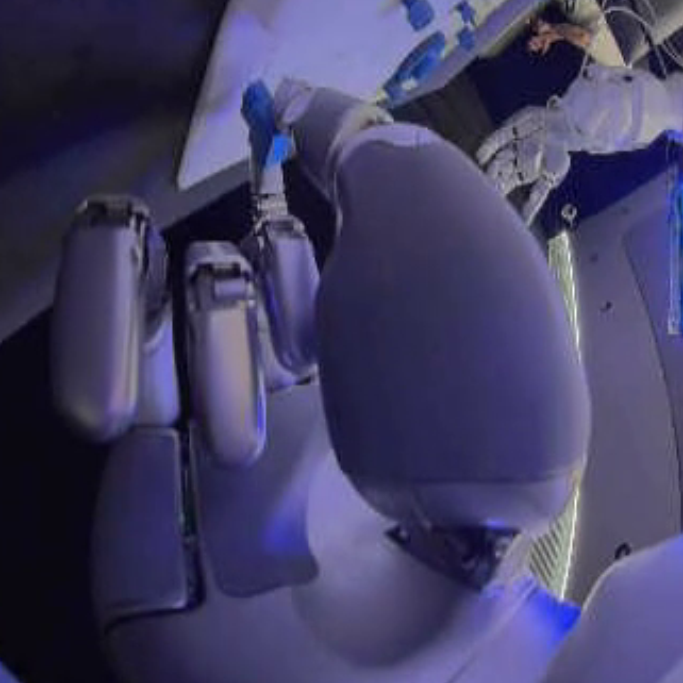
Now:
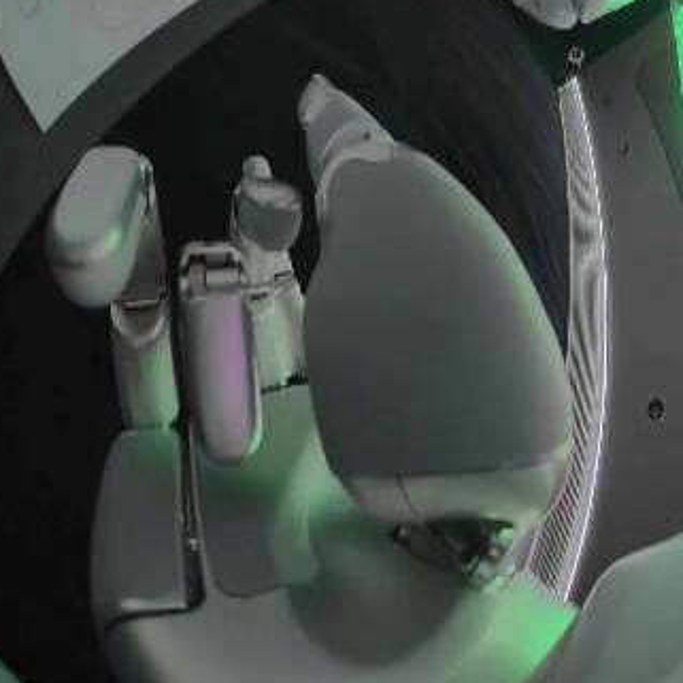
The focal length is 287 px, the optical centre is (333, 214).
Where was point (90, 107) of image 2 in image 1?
[203, 199]
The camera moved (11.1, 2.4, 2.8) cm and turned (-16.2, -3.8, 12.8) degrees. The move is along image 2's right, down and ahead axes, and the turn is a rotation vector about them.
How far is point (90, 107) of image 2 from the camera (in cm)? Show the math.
Match in image 1: (203, 199)
Lens distortion: too large to triangulate
Estimated depth ≈ 18.5 cm
